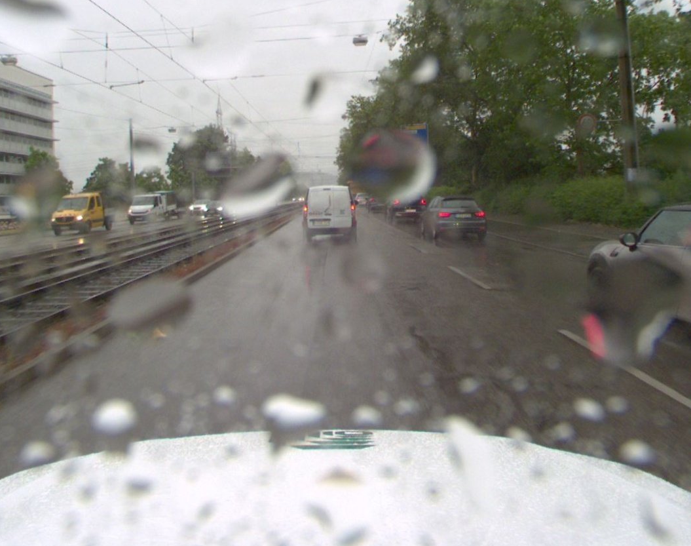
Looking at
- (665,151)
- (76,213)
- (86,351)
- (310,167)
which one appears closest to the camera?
(86,351)

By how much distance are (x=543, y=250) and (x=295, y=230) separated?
7180mm

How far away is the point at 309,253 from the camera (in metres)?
19.6

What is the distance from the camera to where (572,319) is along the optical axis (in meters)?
7.88

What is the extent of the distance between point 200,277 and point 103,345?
531 centimetres

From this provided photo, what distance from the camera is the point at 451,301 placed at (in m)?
9.20

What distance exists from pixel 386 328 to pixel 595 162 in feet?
87.6

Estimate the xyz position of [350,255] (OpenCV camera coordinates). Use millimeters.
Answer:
(104, -577, 19560)

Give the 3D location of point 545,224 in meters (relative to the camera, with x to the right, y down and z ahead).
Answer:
(7.48, -1.89, 24.37)

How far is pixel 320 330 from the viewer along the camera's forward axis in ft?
24.0

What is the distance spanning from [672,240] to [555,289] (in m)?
3.43

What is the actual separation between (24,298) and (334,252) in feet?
33.1

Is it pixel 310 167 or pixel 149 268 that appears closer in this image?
pixel 149 268

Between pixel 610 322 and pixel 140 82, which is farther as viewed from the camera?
pixel 140 82

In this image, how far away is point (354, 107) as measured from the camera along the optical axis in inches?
2904

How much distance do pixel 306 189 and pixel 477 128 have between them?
96.6 ft

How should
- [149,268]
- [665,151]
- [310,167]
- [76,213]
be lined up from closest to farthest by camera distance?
[149,268], [310,167], [665,151], [76,213]

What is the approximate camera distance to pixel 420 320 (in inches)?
310

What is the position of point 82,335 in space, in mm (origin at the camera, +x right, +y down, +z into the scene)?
(-2775, 632, 6662)

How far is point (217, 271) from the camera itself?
42.7 feet

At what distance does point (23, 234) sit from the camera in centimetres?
4284

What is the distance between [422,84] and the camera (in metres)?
35.6

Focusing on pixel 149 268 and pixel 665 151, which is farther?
pixel 665 151
